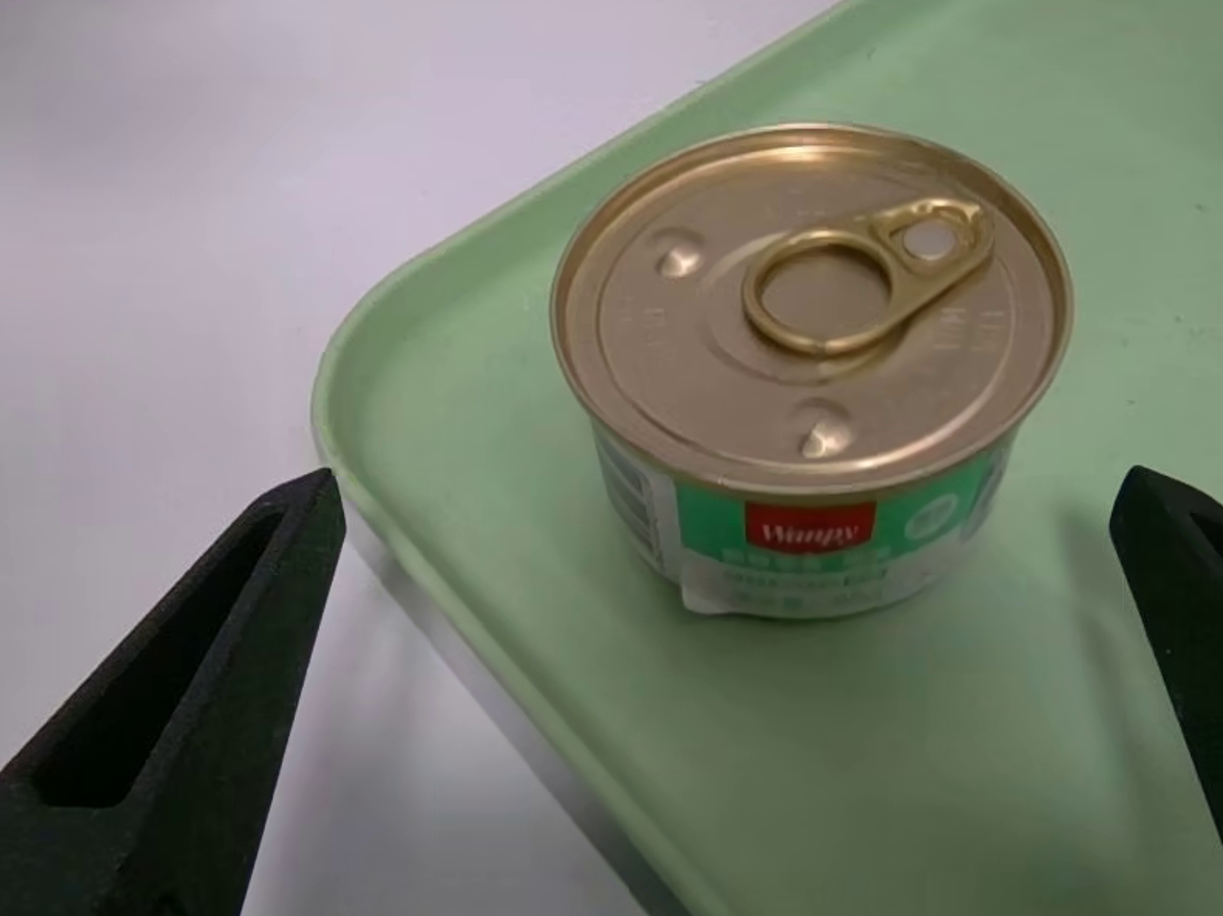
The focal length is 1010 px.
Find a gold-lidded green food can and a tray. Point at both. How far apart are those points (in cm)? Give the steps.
Gold-lidded green food can: at (811, 284), depth ≈ 13.3 cm
Tray: at (895, 780), depth ≈ 13.0 cm
Gap in the image plane ≈ 6.6 cm
Depth gap = 13.3 - 13.0 = 0.3 cm
Distance = sqrt(gap in the image plane^2 + depth gap^2) = sqrt(6.6^2 + 0.3^2) = 6.6 cm
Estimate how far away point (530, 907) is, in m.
0.129
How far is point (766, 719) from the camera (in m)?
0.136
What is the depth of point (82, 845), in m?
0.068
